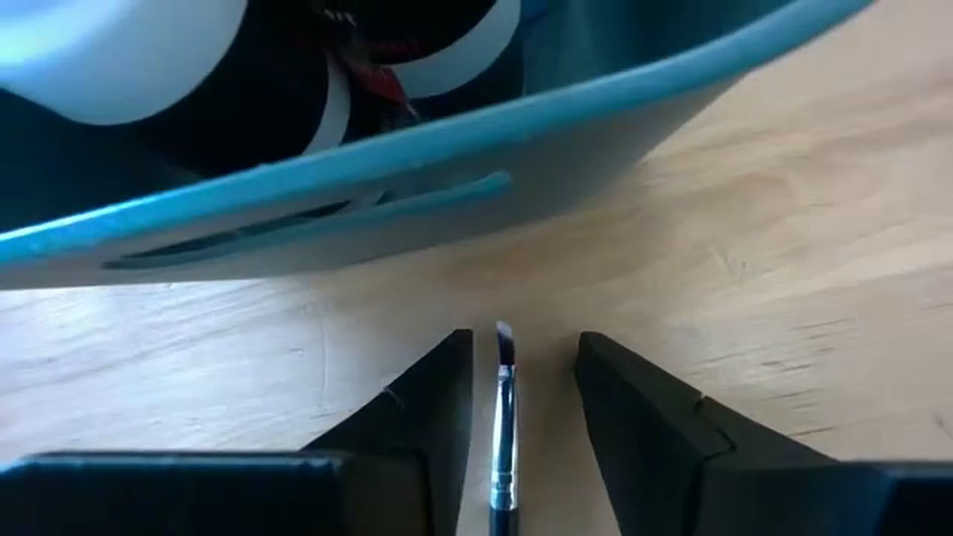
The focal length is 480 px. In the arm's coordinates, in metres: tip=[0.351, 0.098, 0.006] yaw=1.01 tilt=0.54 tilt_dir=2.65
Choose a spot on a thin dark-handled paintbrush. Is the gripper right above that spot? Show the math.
Thin dark-handled paintbrush: at (504, 432)
Where the gripper would land: (524, 356)
Offset right in the picture ≈ -0.005 m
Offset up in the picture ≈ -0.016 m
Picture right, in the arm's axes = (cos(yaw), sin(yaw)) = (cos(1.01), sin(1.01)) = (0.532, 0.847)
Picture up, in the arm's axes = (-sin(yaw), cos(yaw)) = (-0.847, 0.532)
Move = offset right × picture right + offset up × picture up = -0.005 × (0.532, 0.847) + (-0.016) × (-0.847, 0.532) = (0.011, -0.013) m
Target = tip + move = (0.351, 0.098) + (0.011, -0.013) = (0.362, 0.085) m
Distance to move = √(0.011² + (-0.013)²) = 0.017 m
Lined up (within 0.02 m)? 0.017 < 0.02, so yes
